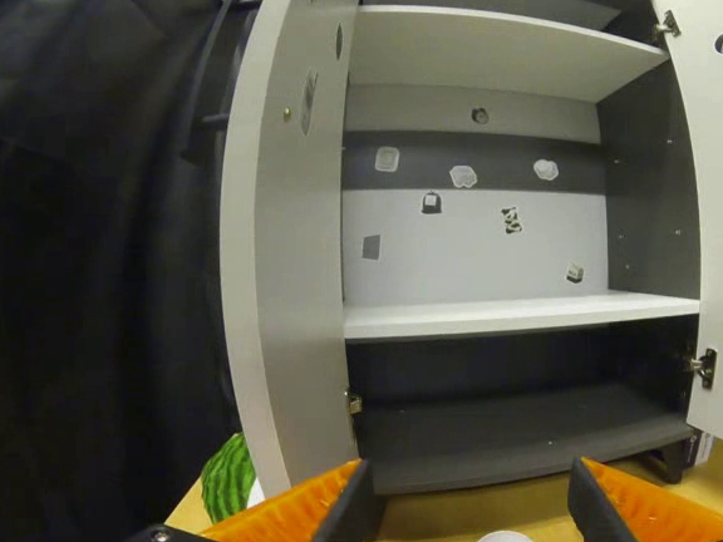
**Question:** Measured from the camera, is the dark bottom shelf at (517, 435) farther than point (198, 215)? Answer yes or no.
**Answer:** No

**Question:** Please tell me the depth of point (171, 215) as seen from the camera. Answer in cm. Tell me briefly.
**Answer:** It's 85.8 centimetres away.

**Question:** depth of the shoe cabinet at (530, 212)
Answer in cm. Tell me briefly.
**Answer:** Maybe 64.0 centimetres.

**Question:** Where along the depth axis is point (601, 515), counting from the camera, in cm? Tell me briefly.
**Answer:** The depth is 8.4 centimetres.

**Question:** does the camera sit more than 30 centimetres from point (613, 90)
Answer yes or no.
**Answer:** Yes

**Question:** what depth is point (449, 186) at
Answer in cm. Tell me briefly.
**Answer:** Maybe 64.3 centimetres.

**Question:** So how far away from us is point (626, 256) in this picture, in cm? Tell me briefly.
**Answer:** The depth is 55.6 centimetres.

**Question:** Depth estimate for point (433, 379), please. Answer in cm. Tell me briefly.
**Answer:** The camera is 63.4 centimetres from point (433, 379).

